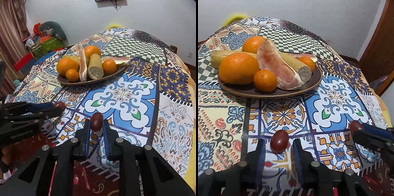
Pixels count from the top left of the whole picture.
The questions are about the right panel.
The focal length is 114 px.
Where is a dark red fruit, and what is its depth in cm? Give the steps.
Position in the image: (279, 143)
Opposite edges: (279, 129), (279, 153)
Span in the image = 153 - 129 = 24 px
Physical span ≈ 2.7 cm
Distance = focal length * physical span / span in the image = 114 * 2.7 / 24 = 12.8 cm
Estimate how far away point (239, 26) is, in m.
0.331
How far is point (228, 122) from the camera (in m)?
0.135
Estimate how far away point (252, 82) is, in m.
0.162
